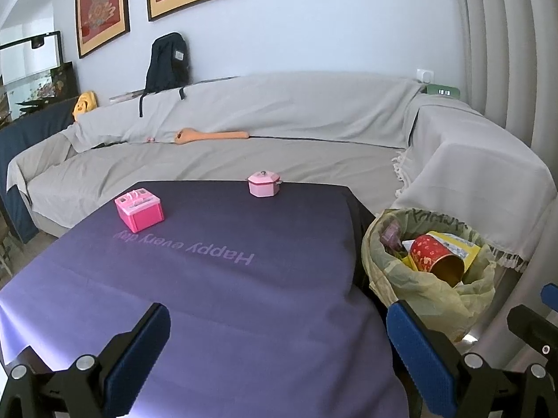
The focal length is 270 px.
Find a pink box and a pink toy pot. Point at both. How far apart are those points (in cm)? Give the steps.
Pink box: pixel (138, 208), depth ≈ 45.7 cm
Pink toy pot: pixel (263, 184), depth ≈ 55.1 cm
Difference in the image plane ≈ 23.6 cm
Depth difference = 55.1 - 45.7 = 9.4 cm
Distance = √(difference in the image plane² + depth difference²) = √(23.6² + 9.4²) = 25.4 cm
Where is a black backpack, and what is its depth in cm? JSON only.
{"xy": [168, 72], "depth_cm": 122.7}
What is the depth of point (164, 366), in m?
0.234
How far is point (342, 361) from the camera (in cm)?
24.1
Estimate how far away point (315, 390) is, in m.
0.213
